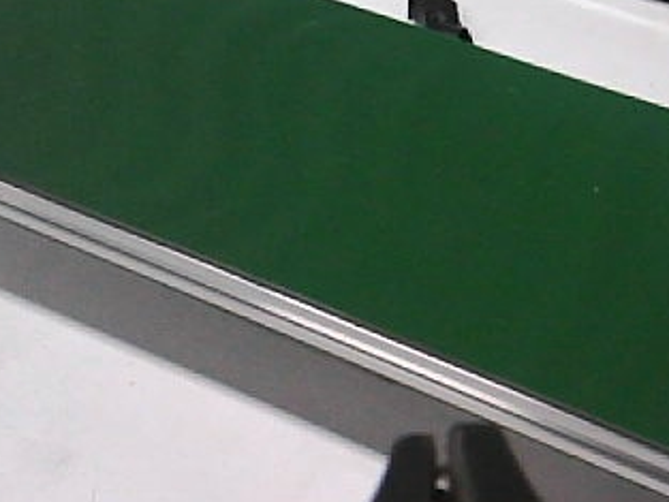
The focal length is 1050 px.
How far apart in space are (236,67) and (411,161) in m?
0.085

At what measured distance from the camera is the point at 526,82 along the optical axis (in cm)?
40.7

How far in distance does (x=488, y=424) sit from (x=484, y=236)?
0.063m

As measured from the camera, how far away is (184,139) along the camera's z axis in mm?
386

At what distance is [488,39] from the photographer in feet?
1.762

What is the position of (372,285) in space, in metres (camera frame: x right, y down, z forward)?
(0.012, 0.011, 0.340)

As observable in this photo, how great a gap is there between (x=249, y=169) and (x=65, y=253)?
10.7 centimetres

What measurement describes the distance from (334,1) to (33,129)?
0.134m

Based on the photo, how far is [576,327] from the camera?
32.7 cm

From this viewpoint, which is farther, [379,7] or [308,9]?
[379,7]

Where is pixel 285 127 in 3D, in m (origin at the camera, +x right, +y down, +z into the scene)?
(-0.018, -0.046, 0.391)

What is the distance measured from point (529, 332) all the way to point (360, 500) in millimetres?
89

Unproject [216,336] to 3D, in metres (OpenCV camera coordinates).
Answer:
(-0.045, 0.033, 0.411)

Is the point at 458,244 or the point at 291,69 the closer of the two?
the point at 458,244

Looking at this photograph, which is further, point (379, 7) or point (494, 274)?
point (379, 7)

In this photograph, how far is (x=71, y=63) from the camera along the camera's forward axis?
16.46 inches

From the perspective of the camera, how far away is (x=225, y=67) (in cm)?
41.5

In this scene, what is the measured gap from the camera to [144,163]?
0.379 m

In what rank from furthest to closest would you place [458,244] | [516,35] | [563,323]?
[516,35]
[458,244]
[563,323]

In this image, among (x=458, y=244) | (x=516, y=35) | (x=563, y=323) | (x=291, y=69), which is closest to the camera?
(x=563, y=323)

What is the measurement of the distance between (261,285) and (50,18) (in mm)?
168

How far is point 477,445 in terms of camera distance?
10.7 centimetres

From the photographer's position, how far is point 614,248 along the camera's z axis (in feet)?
1.148
